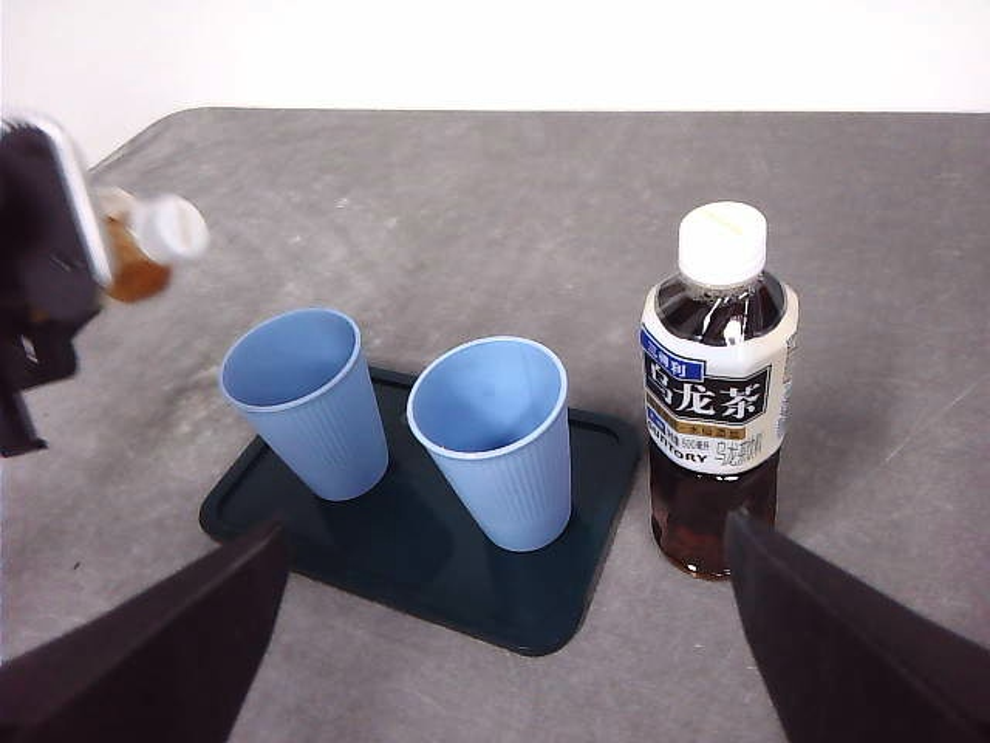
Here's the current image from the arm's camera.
pixel of the capped Suntory oolong tea bottle: (715, 395)
the dark tray at (596, 534) camera range: 40.1 centimetres.
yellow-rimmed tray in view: 0.
